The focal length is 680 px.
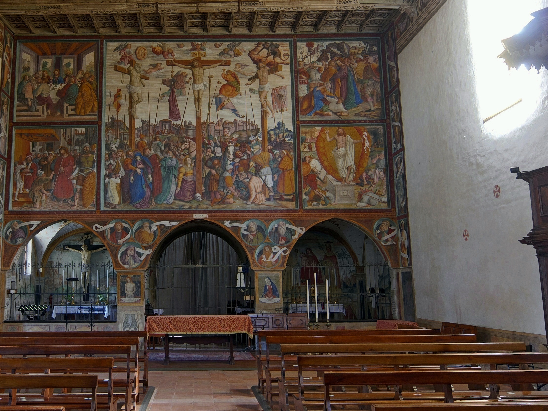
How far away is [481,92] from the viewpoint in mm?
12650

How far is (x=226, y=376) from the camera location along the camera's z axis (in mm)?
12746

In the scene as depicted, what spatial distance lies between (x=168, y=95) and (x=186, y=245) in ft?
23.0

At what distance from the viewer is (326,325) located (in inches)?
667

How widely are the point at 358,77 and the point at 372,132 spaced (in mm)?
1505

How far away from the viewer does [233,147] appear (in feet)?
56.4

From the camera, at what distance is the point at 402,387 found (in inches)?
323

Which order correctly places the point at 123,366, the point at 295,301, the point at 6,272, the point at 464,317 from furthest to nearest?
the point at 295,301
the point at 6,272
the point at 464,317
the point at 123,366

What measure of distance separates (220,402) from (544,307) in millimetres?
4393

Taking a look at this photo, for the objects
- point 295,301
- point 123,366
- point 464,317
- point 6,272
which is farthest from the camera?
point 295,301

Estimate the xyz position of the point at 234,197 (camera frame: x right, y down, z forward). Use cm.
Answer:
(-100, -23, 1705)

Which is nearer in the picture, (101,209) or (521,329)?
(521,329)

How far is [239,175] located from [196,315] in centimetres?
378

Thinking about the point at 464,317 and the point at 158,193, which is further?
the point at 158,193

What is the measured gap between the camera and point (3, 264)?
1628 cm

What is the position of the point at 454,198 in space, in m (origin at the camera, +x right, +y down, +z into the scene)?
(3.57, -0.18, 14.18)

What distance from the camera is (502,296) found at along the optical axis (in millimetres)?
12101

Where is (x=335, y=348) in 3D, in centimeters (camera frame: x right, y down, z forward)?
(66, 158, 795)

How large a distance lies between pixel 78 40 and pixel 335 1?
6647 millimetres

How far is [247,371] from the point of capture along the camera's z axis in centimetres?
1378

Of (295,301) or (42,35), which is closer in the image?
(42,35)

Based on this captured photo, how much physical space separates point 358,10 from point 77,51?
726cm

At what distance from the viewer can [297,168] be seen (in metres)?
17.3
